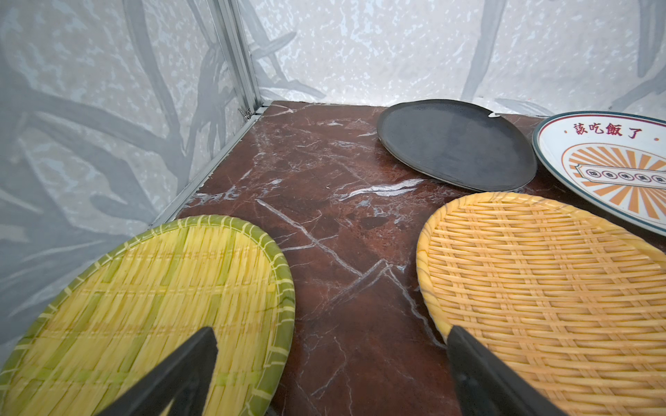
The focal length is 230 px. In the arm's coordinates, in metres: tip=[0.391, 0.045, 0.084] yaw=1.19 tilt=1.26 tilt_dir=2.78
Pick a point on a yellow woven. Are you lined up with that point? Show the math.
Yellow woven: at (162, 305)
Going straight down, the gripper lands at: (337, 385)
Offset right in the image: about -0.126 m
Offset up in the image: about 0.045 m
Image right, in the arm's axes = (cos(yaw), sin(yaw)) = (cos(1.19), sin(1.19)) = (0.372, 0.928)
Image up, in the arm's axes = (-sin(yaw), cos(yaw)) = (-0.928, 0.372)
Move = offset right * image right + offset up * image up = -0.126 * (0.372, 0.928) + 0.045 * (-0.928, 0.372) = (-0.089, -0.100) m
Goal = tip + move = (0.391, 0.045) + (-0.089, -0.100) = (0.302, -0.055) m
Distance to move = sqrt((-0.089)^2 + (-0.100)^2) = 0.134 m
Lined up (within 0.02 m)? 0.134 >= 0.02, so no
